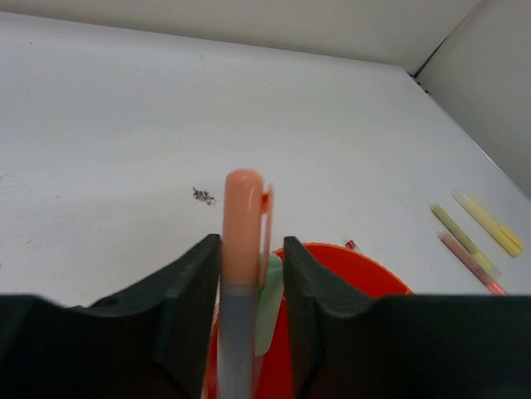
Straight-line range from the fingertips to the orange-capped marker at (x=242, y=225): 1 inch.
